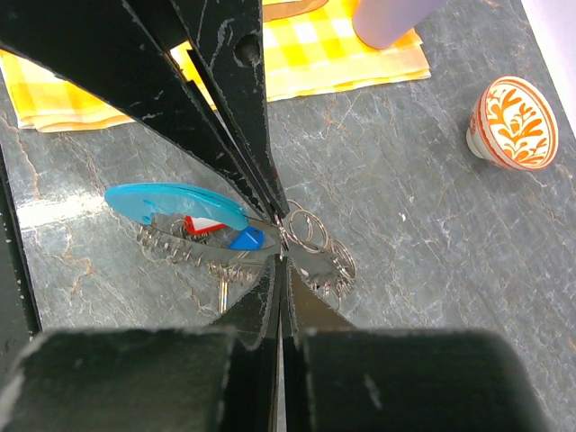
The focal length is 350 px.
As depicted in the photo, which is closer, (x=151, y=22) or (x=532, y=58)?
(x=151, y=22)

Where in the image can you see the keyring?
(317,263)

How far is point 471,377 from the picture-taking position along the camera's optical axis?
0.031 meters

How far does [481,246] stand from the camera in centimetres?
41.9

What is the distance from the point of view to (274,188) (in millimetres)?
136

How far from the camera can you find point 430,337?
0.111 feet

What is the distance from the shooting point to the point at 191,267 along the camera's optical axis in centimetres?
30.6

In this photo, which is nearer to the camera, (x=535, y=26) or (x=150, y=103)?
(x=150, y=103)

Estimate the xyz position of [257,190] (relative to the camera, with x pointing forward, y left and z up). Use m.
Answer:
(0.133, 0.011, 0.010)

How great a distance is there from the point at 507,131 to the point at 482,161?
1.93 inches

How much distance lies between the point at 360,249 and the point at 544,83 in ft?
1.374

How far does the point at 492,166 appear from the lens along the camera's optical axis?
1.481ft

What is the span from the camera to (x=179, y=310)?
296mm

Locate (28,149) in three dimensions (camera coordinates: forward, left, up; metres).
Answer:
(0.282, 0.209, 0.054)

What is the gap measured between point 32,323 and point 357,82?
0.385 m

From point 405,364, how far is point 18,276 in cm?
31.7

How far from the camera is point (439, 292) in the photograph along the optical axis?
38.6 centimetres

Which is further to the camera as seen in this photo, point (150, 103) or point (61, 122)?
point (61, 122)
